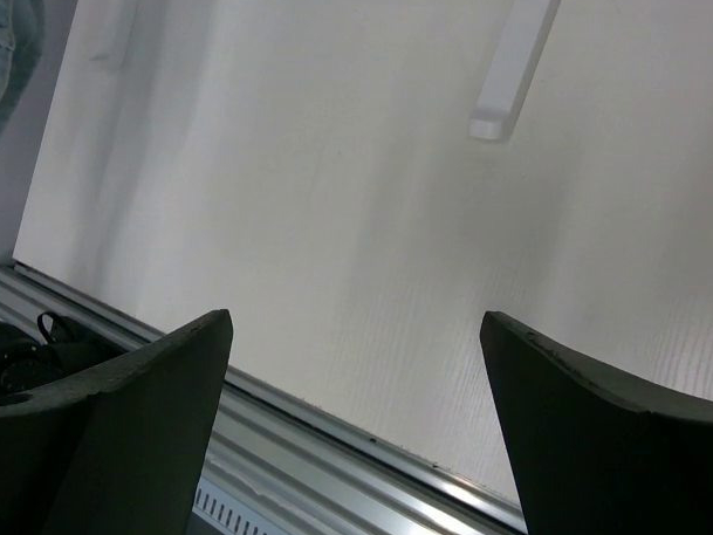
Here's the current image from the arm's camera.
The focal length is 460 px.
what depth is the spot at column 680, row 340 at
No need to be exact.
13 inches.
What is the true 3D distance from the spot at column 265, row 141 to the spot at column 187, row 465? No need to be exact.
16 inches.
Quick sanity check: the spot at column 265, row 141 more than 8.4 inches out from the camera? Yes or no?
Yes.
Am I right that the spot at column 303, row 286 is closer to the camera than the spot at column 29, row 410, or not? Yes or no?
No.
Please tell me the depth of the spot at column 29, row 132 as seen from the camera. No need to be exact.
26 inches.
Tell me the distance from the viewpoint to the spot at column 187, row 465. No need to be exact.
4 inches.
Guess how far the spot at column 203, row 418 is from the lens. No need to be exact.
5 inches.
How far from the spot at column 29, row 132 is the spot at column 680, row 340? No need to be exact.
33 inches.
